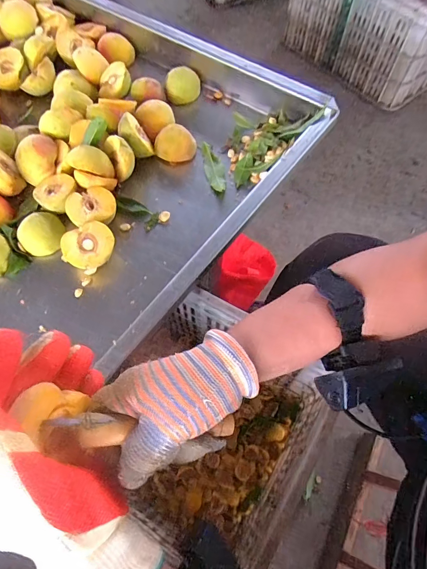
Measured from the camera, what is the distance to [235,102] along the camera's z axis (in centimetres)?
59.6

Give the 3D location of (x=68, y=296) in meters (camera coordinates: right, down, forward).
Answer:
(-0.182, 0.017, 0.425)

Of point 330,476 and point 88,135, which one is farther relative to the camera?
point 330,476

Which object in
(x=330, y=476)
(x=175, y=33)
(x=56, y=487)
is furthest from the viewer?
(x=330, y=476)

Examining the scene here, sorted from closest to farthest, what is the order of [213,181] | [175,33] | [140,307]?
[140,307] < [213,181] < [175,33]

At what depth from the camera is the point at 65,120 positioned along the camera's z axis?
499mm

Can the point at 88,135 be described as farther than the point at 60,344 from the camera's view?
Yes

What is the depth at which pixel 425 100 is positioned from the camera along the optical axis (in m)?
1.29

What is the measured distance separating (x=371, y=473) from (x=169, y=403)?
0.62 metres

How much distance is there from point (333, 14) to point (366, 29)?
0.12m

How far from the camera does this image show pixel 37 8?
655 millimetres

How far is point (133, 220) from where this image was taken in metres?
0.48

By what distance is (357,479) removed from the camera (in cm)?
65.0

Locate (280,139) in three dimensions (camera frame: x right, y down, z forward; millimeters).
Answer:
(94, -202, 515)

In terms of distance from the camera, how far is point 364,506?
0.63 metres

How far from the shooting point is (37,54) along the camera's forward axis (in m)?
0.59

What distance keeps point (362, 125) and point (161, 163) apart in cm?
86.5

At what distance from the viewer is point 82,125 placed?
502mm

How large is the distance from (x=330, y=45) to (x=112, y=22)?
0.90m

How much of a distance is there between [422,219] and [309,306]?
0.88 metres

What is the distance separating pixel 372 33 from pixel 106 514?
1.41 meters

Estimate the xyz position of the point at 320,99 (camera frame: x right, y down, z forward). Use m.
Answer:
(0.153, -0.261, 0.532)

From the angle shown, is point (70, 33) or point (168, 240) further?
point (70, 33)
